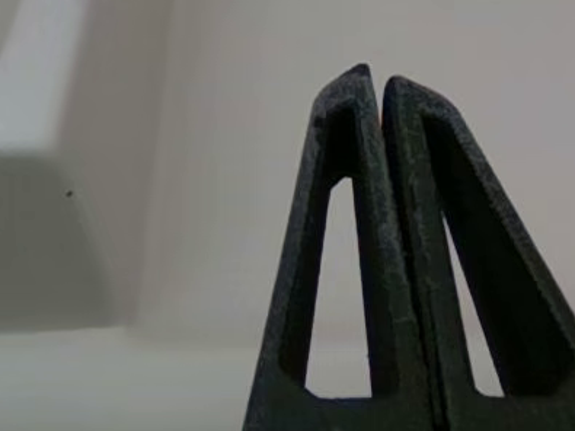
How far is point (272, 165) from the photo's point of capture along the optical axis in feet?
0.795

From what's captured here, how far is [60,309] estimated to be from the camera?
202mm

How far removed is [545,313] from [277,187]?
0.496ft

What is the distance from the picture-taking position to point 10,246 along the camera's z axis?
188mm

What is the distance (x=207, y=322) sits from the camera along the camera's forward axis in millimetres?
209

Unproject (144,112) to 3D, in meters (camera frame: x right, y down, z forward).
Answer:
(-0.037, -0.027, 0.241)

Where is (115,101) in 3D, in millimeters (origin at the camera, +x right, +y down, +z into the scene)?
(-40, -26, 216)

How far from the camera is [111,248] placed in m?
0.200

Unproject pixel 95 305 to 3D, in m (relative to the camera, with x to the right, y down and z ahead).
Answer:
(-0.041, 0.019, 0.202)

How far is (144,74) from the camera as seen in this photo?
9.65 inches

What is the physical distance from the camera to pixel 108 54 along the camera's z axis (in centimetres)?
21.5

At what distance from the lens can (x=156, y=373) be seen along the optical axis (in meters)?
0.195

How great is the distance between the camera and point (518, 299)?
0.308ft
